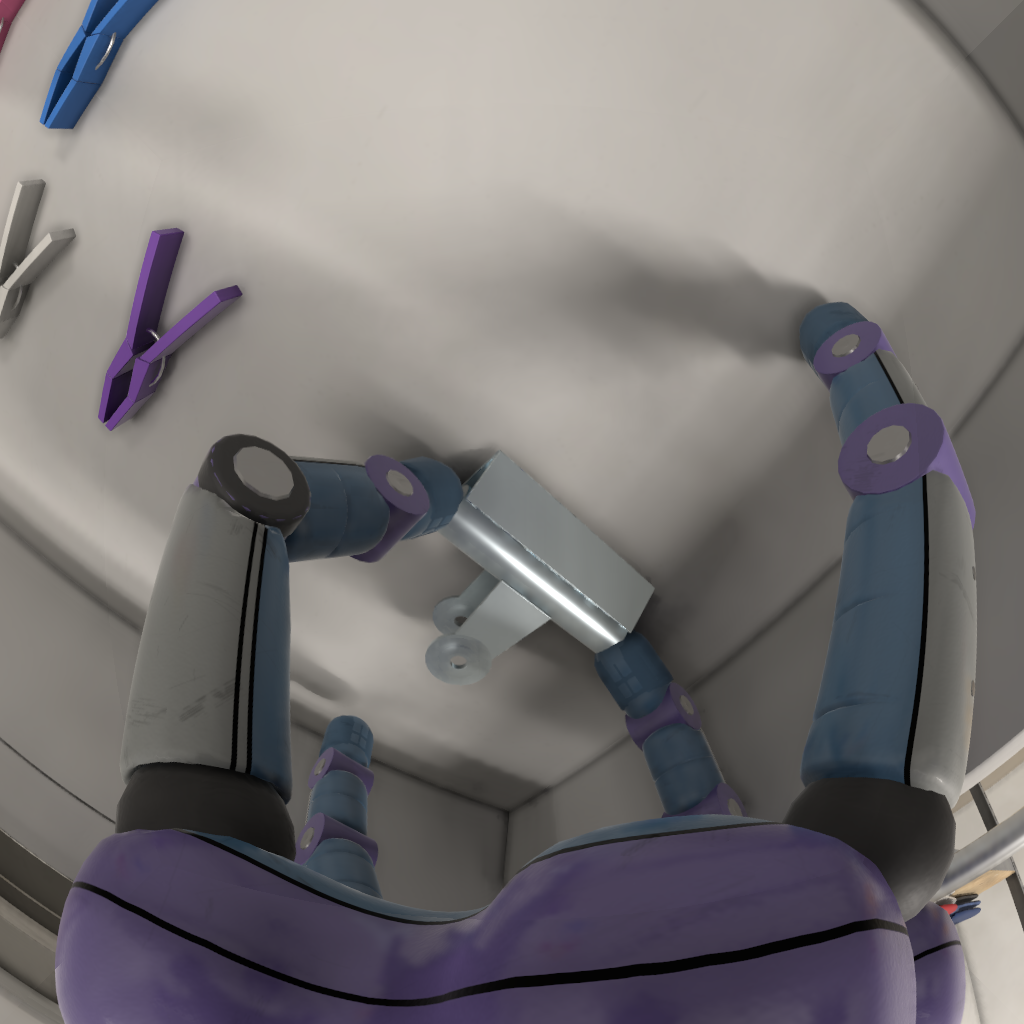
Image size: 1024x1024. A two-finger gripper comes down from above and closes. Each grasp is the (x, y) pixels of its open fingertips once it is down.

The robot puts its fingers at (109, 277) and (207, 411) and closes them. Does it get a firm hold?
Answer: Yes

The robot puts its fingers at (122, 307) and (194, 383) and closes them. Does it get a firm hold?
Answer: Yes

